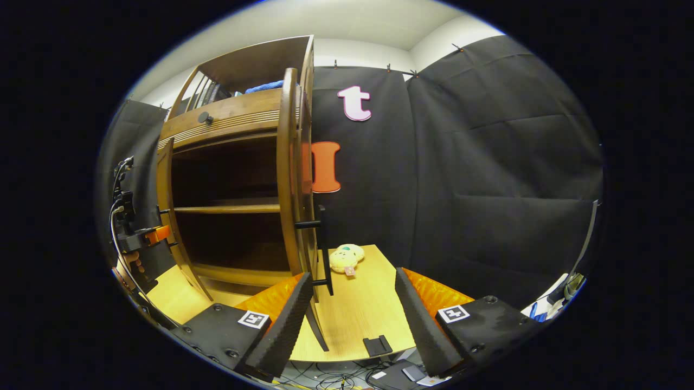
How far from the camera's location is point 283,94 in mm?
133

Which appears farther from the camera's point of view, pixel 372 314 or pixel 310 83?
pixel 310 83

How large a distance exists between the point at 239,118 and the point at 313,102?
0.709 metres

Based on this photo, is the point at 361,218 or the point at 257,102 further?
the point at 361,218

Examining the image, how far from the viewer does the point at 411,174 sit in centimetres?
102.7

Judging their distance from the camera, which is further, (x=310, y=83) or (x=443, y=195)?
(x=443, y=195)

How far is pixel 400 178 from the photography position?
1.031 metres

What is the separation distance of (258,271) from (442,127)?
4.059 ft

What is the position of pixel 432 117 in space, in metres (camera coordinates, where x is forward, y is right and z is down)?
(0.862, 0.530, -0.579)

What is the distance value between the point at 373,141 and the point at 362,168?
20.5cm

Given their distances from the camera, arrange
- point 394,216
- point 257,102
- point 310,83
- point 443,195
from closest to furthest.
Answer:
point 257,102, point 310,83, point 443,195, point 394,216

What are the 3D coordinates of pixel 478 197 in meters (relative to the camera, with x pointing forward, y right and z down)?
(0.641, 0.618, -0.008)

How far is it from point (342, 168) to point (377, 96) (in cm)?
62.7

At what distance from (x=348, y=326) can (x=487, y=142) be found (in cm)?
99.6

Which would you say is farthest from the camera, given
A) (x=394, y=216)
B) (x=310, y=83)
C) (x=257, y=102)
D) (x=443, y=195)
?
(x=394, y=216)

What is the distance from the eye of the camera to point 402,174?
1028 mm

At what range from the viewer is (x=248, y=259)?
2.143 ft

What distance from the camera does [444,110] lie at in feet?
2.526

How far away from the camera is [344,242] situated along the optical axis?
109.7 centimetres

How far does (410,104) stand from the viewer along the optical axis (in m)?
0.975

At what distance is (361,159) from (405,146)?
307 millimetres

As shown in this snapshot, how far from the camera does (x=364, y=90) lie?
0.944 meters

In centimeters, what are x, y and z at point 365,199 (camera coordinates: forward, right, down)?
(105.0, 10.9, 0.0)
